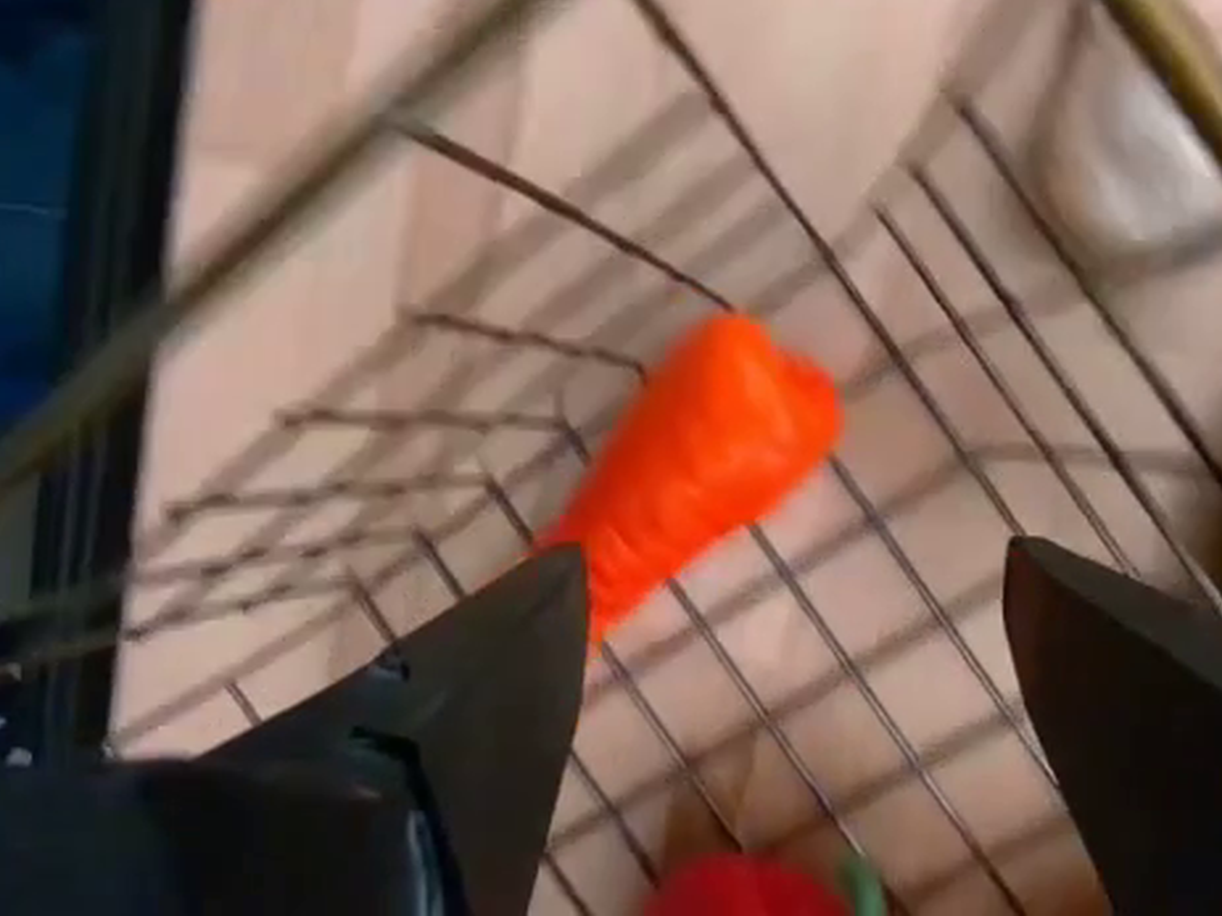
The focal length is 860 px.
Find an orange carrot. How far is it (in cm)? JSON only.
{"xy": [695, 468], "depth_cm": 16.8}
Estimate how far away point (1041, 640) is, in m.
0.10
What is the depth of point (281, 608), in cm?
24.2
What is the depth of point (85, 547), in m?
0.25
